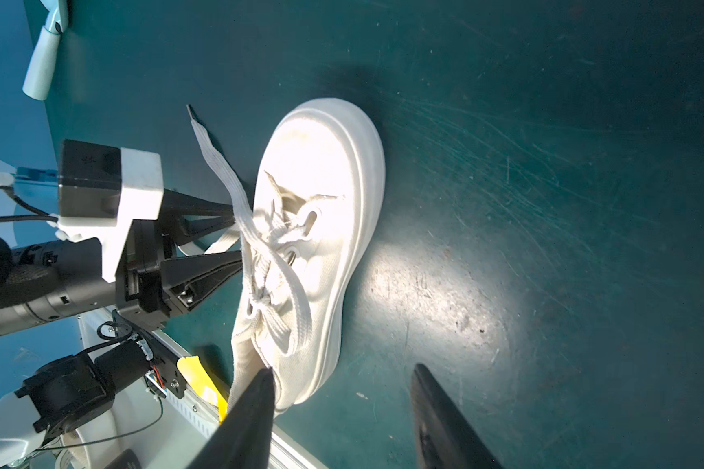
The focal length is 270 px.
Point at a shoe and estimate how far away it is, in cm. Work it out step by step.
Location: (306, 229)
Opposite edges: (285, 117), (317, 389)
Size in pixels = √((317 − 285)² + (389 − 117)²) = 274 px
True size ≈ 21.1 cm
Depth = focal length × true size / size in pixels = 270 × 21.1 / 274 = 20.8 cm
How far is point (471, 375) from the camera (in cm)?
20.6
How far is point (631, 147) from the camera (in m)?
0.137
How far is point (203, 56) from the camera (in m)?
0.260
